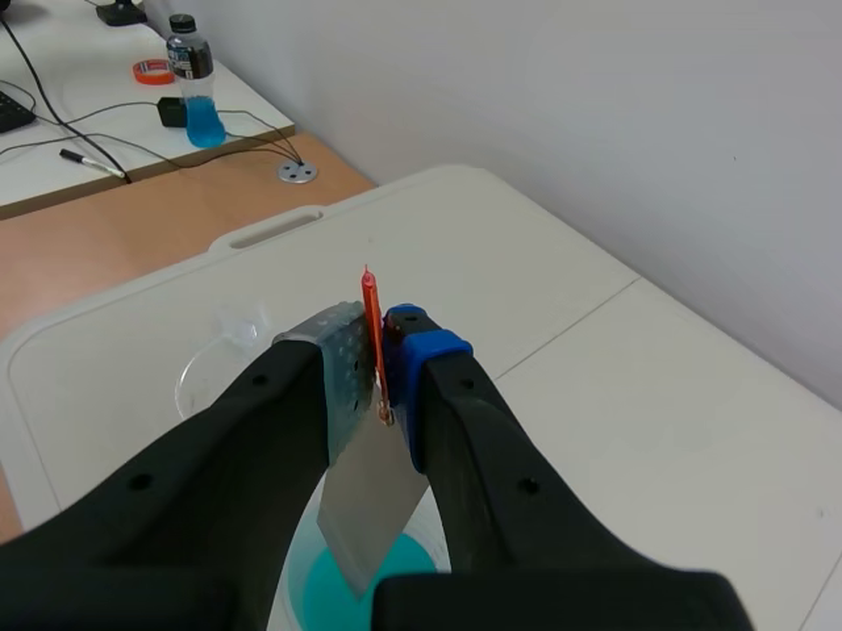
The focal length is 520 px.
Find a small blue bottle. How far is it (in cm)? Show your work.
Position in the image: (188, 49)
Edge pixels: (179, 84), (212, 76)
Span in the image = sqrt((212 - 179)**2 + (84 - 76)**2) = 34 px
Physical span ~ 6.1 cm
Depth = focal length * physical span / span in the image = 520 * 6.1 / 34 = 93.3 cm
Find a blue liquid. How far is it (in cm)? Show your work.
Position in the image: (205, 132)
Edge pixels: (197, 96), (209, 147)
Span in the image = sqrt((209 - 197)**2 + (147 - 96)**2) = 52 px
Physical span ~ 9.2 cm
Depth = focal length * physical span / span in the image = 520 * 9.2 / 52 = 92.0 cm
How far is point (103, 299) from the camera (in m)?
0.441
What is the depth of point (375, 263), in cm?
51.6
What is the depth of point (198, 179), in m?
0.933
